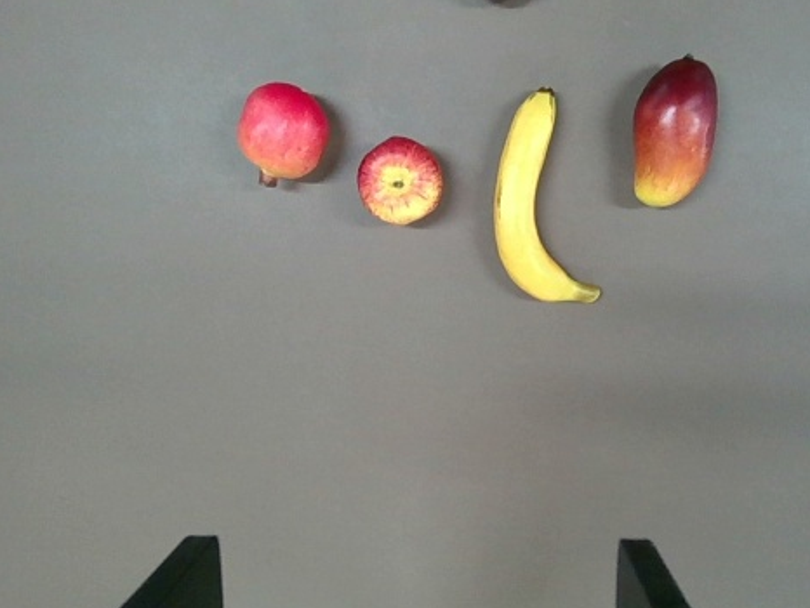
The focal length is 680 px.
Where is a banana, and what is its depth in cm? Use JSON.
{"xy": [534, 270], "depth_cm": 59.7}
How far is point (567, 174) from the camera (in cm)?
61.3
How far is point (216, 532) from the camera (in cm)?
69.7
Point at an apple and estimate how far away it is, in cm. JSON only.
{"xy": [398, 172], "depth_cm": 55.7}
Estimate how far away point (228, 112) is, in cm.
62.0
